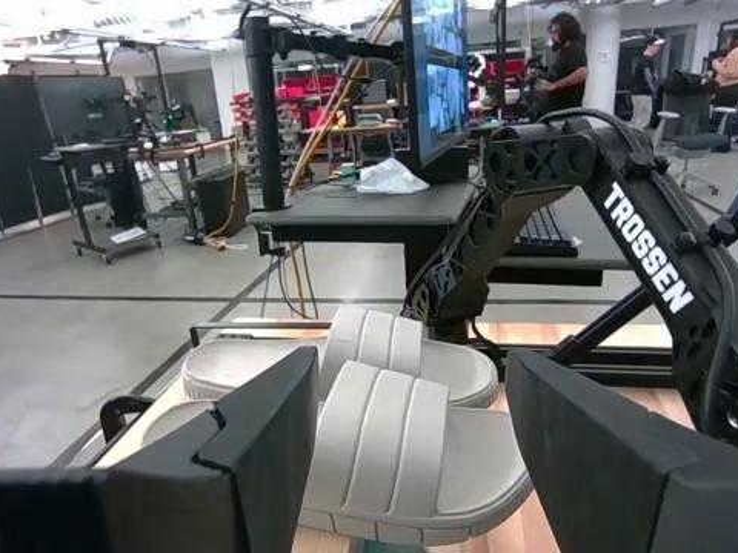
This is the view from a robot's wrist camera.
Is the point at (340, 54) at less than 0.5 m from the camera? nope
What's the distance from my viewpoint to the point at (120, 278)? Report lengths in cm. about 376.1 cm
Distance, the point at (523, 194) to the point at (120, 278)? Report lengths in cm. about 390.6 cm
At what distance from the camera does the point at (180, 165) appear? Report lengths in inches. about 172.5 in
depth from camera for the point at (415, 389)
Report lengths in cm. about 31.5 cm
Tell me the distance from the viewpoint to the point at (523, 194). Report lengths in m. about 0.415 m
